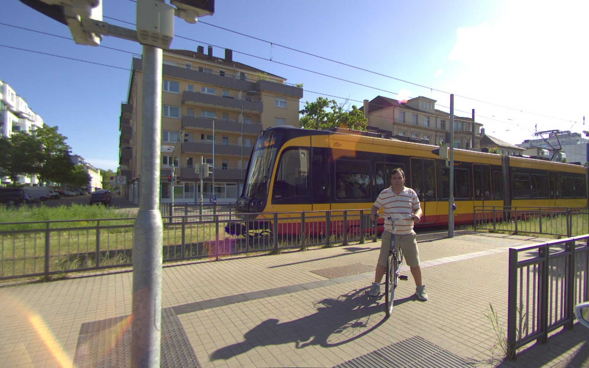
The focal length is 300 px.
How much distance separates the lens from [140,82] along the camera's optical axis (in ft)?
5.71

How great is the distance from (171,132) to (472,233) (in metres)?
32.9

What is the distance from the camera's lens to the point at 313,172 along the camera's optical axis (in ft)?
29.5

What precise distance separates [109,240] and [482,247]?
9.62m

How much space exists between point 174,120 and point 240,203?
30505 mm

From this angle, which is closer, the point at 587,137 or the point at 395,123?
the point at 587,137

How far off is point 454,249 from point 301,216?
3639 mm

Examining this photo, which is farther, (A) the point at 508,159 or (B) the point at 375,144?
(A) the point at 508,159

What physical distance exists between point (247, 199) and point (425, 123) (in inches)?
2301

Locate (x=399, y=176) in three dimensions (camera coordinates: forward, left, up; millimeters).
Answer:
(4102, -1400, 128)

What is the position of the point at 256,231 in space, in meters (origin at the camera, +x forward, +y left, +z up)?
(7.96, 1.07, -1.14)

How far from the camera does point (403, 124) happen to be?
5494 cm

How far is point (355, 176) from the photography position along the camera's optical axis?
954 cm

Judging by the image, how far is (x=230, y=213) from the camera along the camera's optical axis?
7.75m

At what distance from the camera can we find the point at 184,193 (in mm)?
35338

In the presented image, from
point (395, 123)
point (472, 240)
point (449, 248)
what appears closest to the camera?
point (449, 248)

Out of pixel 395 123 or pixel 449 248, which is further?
pixel 395 123

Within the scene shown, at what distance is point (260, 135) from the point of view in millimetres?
8089

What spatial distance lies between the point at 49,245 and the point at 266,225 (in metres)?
5.61

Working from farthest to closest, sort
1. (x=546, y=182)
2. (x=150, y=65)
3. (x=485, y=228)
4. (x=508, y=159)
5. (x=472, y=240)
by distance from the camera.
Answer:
(x=546, y=182) > (x=508, y=159) > (x=485, y=228) > (x=472, y=240) > (x=150, y=65)

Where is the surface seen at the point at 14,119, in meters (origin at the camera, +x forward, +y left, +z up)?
(74.59, 69.76, 15.79)

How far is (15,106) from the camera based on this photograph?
251 ft

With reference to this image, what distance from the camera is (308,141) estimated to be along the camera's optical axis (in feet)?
28.5
